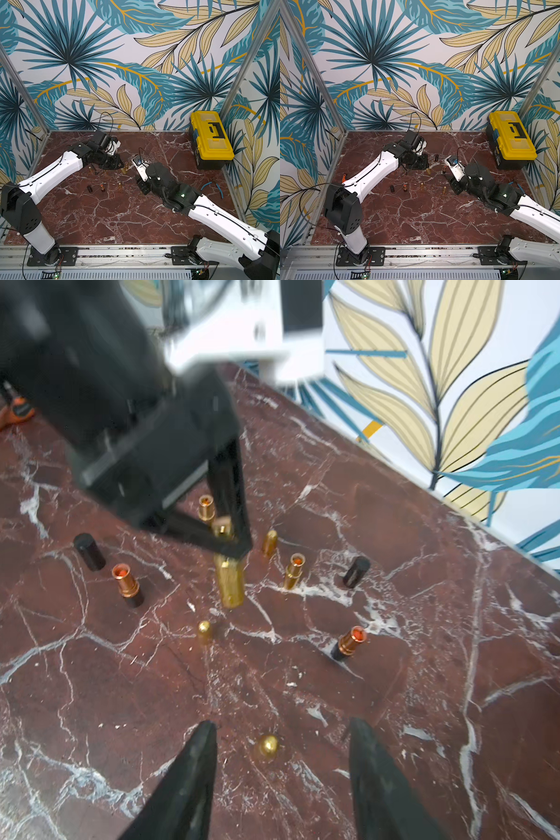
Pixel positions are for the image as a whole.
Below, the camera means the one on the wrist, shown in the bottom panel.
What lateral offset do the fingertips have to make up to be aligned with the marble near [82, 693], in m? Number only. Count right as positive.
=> -0.199
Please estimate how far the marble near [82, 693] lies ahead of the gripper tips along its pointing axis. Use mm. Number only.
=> 160
